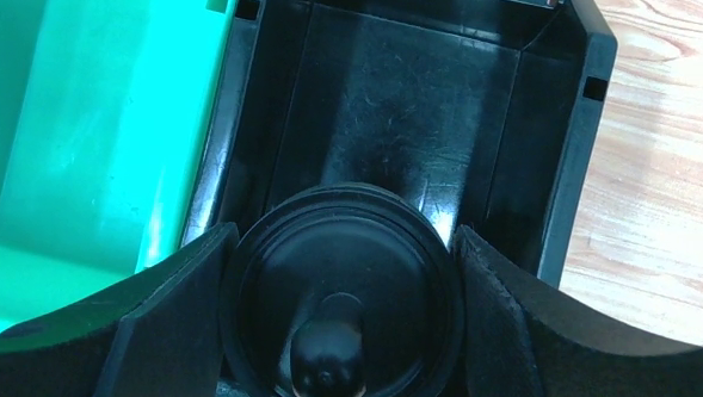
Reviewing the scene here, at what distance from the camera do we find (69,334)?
2.96 inches

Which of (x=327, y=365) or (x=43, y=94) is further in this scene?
(x=43, y=94)

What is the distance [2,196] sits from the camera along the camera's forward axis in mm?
239

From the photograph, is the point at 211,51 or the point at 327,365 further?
the point at 211,51

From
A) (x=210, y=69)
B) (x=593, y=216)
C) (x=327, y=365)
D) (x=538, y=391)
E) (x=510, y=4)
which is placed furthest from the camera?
(x=593, y=216)

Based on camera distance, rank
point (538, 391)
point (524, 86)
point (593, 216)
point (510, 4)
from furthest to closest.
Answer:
point (593, 216), point (524, 86), point (510, 4), point (538, 391)

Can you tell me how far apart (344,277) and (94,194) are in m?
0.17

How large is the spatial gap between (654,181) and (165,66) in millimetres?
233

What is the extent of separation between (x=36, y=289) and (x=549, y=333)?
19.8 cm

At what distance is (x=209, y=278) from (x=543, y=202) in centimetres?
10.5

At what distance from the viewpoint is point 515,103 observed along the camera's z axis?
8.82 inches

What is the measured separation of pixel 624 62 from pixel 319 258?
0.19 m

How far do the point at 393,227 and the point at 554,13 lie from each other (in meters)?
0.12

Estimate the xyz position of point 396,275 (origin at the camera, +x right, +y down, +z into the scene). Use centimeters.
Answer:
(1.1, 1.8, 12.3)

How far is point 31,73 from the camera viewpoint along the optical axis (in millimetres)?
236

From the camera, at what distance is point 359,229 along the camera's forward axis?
0.12 metres

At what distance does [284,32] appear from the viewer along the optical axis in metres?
0.19

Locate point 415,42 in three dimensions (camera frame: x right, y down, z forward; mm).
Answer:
(30, -72, 231)

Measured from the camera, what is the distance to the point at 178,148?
0.523 feet

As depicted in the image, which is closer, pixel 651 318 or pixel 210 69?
pixel 210 69

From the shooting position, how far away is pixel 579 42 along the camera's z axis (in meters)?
0.16

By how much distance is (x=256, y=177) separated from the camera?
202 mm

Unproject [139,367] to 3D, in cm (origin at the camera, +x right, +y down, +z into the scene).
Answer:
(-3.5, 2.8, 8.6)
